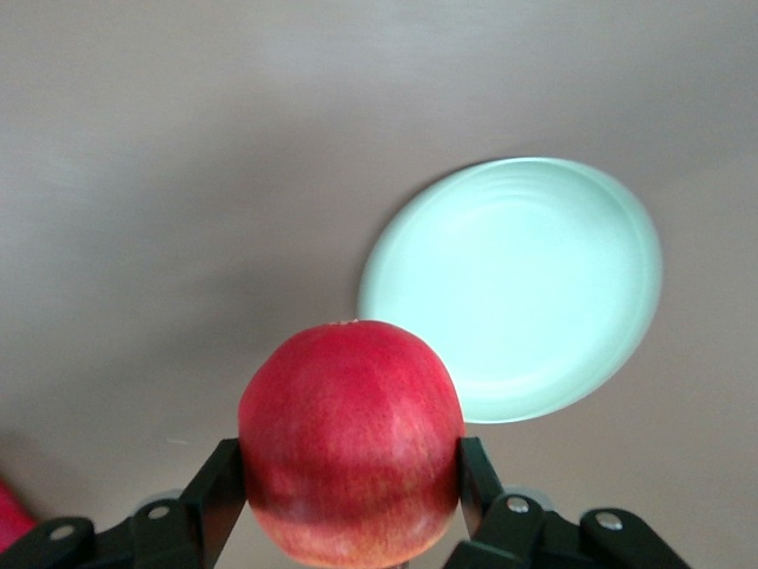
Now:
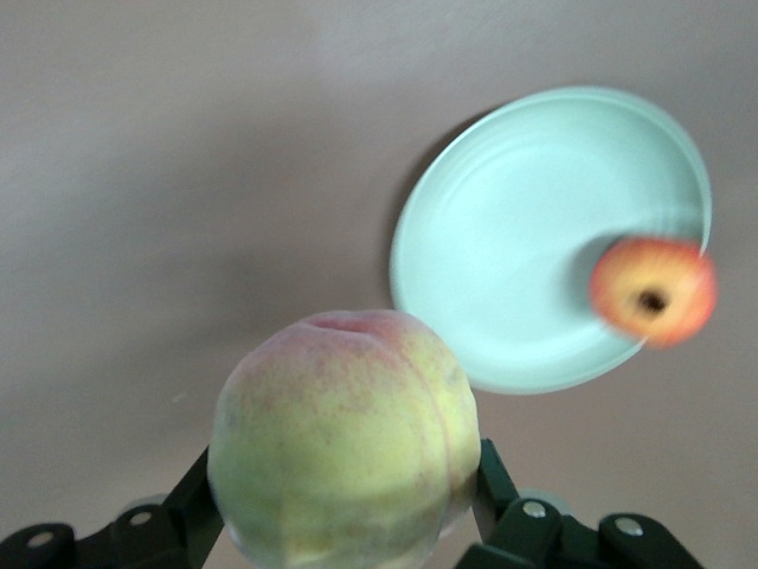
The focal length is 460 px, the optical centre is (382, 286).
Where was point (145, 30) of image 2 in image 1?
[133, 120]
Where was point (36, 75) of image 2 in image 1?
[37, 163]
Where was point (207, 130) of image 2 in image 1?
[193, 203]
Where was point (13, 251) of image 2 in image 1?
[20, 316]
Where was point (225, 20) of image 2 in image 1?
[205, 108]
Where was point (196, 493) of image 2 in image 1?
on the gripper
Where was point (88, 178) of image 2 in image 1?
[86, 249]
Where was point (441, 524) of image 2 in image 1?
moved
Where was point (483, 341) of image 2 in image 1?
[458, 380]
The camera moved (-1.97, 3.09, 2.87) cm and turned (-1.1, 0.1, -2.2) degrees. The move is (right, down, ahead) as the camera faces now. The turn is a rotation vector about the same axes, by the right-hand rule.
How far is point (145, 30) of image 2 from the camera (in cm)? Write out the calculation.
Match in image 1: (133, 120)
Lens distortion: small
Without the rotation = (133, 120) rotated by (1.1, -0.1, 2.2) degrees = (137, 100)
Shift in y = 100 - 30 = 70 px
Pixels from centre = 100 - 286 = -186 px
Depth = (focal length * move down - pixels from centre * move ahead) / shift = (460 * 3.09 - (-186) * 2.87) / 70 = (1421.4 - (-533.82)) / 70 = 1955.22 / 70 = 27.9 cm
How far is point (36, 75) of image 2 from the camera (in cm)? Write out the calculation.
Match in image 1: (37, 163)
Lens distortion: small
Without the rotation = (37, 163) rotated by (1.1, -0.1, 2.2) degrees = (39, 140)
Shift in y = 140 - 75 = 65 px
Pixels from centre = 140 - 286 = -146 px
Depth = (focal length * move down - pixels from centre * move ahead) / shift = (460 * 3.09 - (-146) * 2.87) / 65 = (1421.4 - (-419.02)) / 65 = 1840.42 / 65 = 28.3 cm
